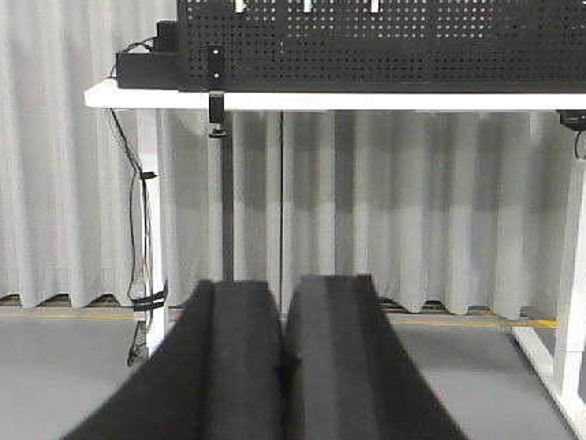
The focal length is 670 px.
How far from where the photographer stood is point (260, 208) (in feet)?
6.812

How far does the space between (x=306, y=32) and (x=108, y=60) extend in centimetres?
89.7

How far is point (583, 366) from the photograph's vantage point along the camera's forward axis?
6.494ft

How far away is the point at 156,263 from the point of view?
1.640 metres

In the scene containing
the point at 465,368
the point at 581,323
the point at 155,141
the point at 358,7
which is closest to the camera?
the point at 358,7

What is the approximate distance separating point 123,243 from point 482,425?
1158 millimetres

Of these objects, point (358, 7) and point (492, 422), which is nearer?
point (358, 7)

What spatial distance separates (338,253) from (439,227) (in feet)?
1.071

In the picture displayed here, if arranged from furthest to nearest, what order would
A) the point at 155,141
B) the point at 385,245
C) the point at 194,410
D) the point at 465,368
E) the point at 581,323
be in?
the point at 385,245 > the point at 465,368 > the point at 581,323 > the point at 155,141 > the point at 194,410

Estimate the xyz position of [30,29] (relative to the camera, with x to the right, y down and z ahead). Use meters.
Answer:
(-0.773, -0.561, 1.937)

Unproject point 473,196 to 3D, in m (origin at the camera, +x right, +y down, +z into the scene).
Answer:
(0.553, -0.075, 2.080)

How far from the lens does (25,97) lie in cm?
199.2

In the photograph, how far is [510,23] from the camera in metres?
1.249

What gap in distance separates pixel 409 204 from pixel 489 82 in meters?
0.808

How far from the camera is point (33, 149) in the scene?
2050mm

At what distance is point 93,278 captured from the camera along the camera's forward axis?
2182 millimetres

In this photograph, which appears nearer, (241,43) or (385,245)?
(241,43)

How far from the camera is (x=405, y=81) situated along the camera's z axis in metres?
1.283

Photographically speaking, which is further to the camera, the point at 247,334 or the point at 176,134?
the point at 176,134

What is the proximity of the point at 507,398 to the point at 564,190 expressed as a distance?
64.3 cm

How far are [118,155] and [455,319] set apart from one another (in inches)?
46.12

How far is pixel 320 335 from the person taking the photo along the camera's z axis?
0.095 m

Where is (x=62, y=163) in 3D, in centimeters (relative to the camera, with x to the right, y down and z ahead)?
(-69.8, -17.2, 202.6)
